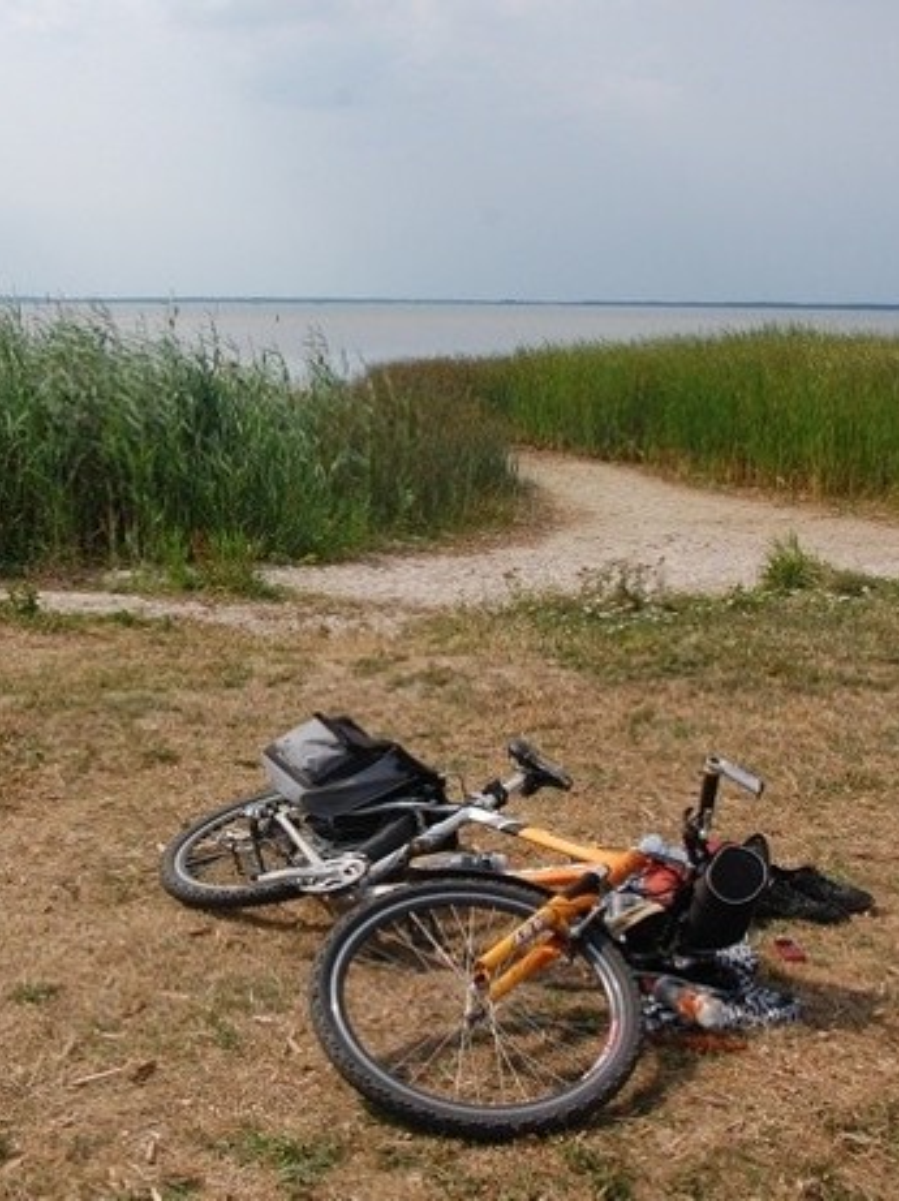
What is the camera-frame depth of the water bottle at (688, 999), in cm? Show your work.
Edge pixels: (652, 991), (733, 1019)
Real size across the view ≈ 18.2 cm
Apparent size = √((733 − 652)² + (1019 − 991)²) = 86 px
Focal length ≈ 1630 px
Depth = focal length × real size / apparent size = 1630 × 18.2 / 86 = 345.0 cm
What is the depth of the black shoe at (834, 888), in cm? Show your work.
Edge pixels: (792, 874), (872, 911)
Real size across the view ≈ 22.5 cm
Apparent size = √((872 − 792)² + (911 − 874)²) = 88 px
Depth = focal length × real size / apparent size = 1630 × 22.5 / 88 = 416.8 cm
